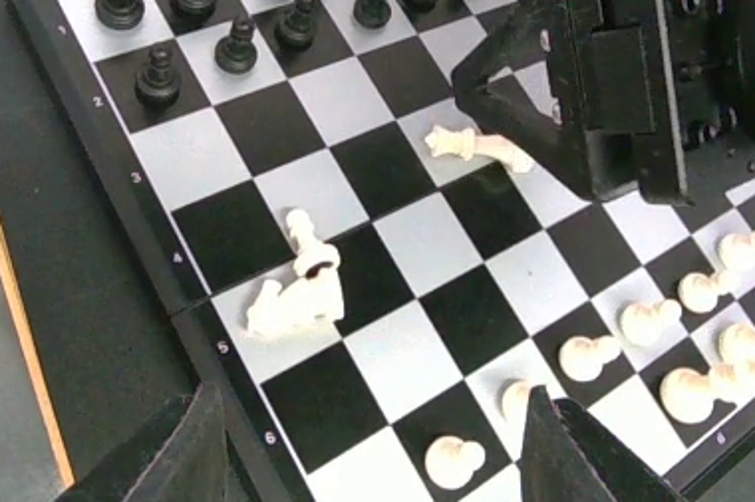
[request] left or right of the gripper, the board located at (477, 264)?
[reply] right
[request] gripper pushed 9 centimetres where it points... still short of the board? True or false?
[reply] true
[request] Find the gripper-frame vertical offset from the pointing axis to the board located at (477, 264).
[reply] 8.5 centimetres down
